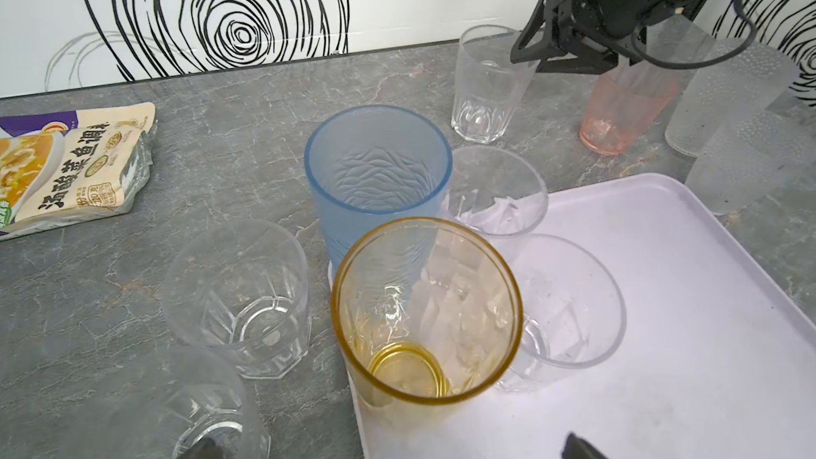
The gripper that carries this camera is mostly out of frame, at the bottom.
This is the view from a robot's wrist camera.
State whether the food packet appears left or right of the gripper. left
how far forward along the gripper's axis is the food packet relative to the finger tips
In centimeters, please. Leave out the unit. 26.9
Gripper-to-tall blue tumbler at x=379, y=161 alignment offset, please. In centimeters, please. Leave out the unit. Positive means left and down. [+0.9, -2.3]
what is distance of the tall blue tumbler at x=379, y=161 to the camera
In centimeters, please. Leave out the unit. 24.4
